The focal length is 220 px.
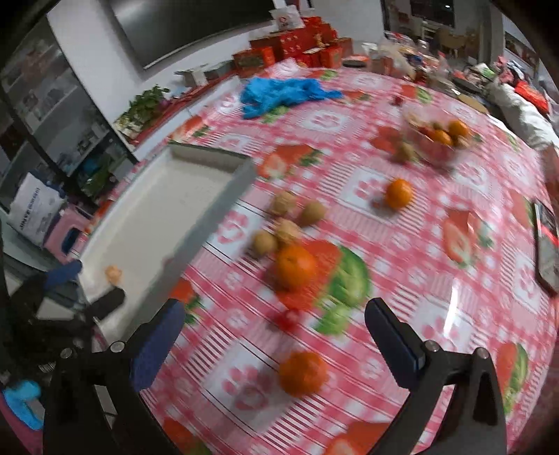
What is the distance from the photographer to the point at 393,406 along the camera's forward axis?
11.6cm

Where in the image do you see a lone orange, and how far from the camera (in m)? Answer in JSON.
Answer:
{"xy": [398, 193], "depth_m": 0.187}

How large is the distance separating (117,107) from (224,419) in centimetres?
188.2

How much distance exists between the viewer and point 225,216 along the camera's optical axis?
0.253m

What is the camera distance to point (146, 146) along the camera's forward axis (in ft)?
4.077

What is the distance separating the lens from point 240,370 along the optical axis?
165 millimetres

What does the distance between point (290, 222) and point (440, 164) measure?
22.7 cm

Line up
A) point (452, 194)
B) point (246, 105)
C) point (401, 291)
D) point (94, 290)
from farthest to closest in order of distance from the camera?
point (246, 105), point (94, 290), point (452, 194), point (401, 291)

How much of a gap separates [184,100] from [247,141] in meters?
1.500

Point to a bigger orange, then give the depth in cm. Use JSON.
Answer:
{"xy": [296, 267], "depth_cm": 17.3}

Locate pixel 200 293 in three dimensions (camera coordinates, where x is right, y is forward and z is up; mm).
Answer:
(-77, 213, -57)

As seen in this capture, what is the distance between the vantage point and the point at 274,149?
0.995ft

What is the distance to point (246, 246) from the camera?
22.9cm

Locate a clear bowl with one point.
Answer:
(429,140)

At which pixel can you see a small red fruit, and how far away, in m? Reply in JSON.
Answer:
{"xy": [288, 320], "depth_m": 0.165}

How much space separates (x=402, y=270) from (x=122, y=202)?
1.362ft

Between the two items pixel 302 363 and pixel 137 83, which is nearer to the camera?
pixel 302 363

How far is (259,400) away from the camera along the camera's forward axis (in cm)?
14.8

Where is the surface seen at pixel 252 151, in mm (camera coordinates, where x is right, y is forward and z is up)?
(-33, 313, 136)

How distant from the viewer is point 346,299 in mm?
177

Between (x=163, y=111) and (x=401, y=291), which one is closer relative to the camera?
(x=401, y=291)

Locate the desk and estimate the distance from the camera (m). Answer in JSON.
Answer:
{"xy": [436, 315], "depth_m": 0.144}

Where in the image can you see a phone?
(546, 245)
